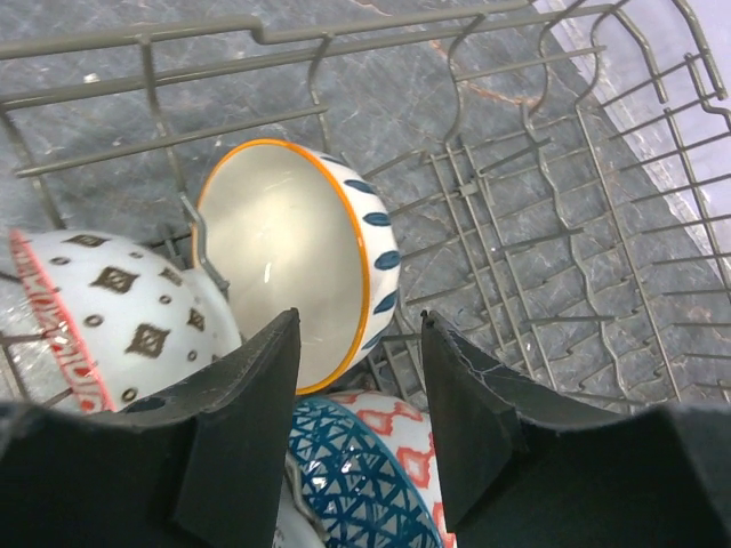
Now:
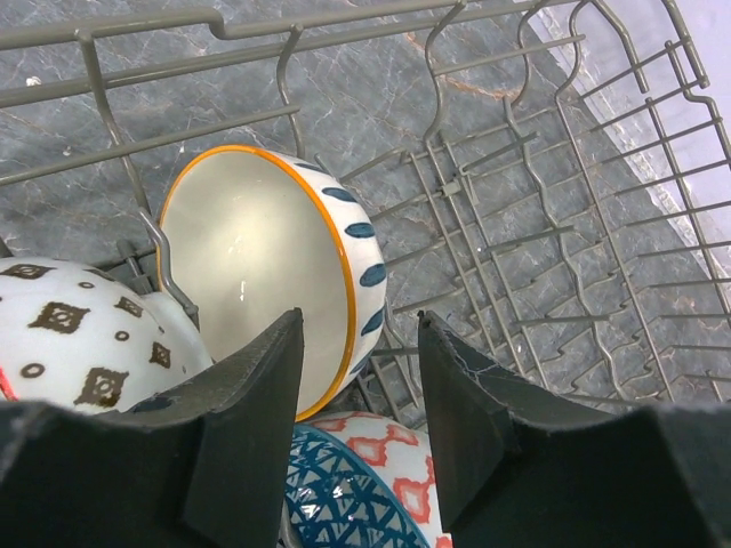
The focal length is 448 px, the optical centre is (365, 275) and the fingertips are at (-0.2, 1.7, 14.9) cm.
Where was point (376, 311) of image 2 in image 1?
[388, 293]
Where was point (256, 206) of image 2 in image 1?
[284, 196]
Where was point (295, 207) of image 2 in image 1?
[319, 198]
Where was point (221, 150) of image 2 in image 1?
[254, 143]
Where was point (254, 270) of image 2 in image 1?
[279, 253]
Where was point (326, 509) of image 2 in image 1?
[335, 484]
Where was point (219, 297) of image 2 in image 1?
[247, 275]
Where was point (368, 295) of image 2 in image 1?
[382, 278]
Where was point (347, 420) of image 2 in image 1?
[358, 396]
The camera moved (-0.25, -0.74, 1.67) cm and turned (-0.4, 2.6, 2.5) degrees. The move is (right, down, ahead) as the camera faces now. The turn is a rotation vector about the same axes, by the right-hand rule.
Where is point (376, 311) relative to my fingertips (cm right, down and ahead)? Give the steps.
Match in image 1: (388, 293)
Lens distortion: small
Without the rotation = (388, 293) rotated by (0.4, -2.6, -2.5) degrees = (368, 289)
Disparity in y = 289 - 311 = -22 px
Pixels from centre = 289 - 275 = 14 px
Depth = (focal length * move down - pixels from centre * move ahead) / disparity = (448 * (-0.74) - 14 * 1.67) / (-22) = (-331.52 - 23.38) / (-22) = -354.9 / (-22) = 16.1 cm
Right of the camera = (x - centre x) * depth / focal length = (376 - 365) * 16.1 / 448 = 0.4 cm
Down from the camera = (y - centre y) * depth / focal length = (311 - 275) * 16.1 / 448 = 1.3 cm
Offset = (right, down, depth) - fingertips = (0.4, 1.3, 16.1) - (-0.2, 1.7, 14.9) = (0.6, -0.4, 1.2) cm
Between the fingers? maybe
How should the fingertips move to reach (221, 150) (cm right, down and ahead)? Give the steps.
Match in image 1: (254, 143)
Lens distortion: small
Without the rotation = (254, 143) rotated by (0.4, -2.6, -2.5) degrees = (226, 143)
Disparity in y = 143 - 150 = -7 px, too small to triangulate
Depth: about 16.8 cm
Right of the camera = (x - centre x) * depth / focal length = (221 - 365) * 16.8 / 448 = -5.4 cm
Down from the camera = (y - centre y) * depth / focal length = (150 - 275) * 16.8 / 448 = -4.7 cm
Offset = (right, down, depth) - fingertips = (-5.4, -4.7, 16.8) - (-0.2, 1.7, 14.9) = (-5.2, -6.4, 1.9) cm
Between the fingers? no
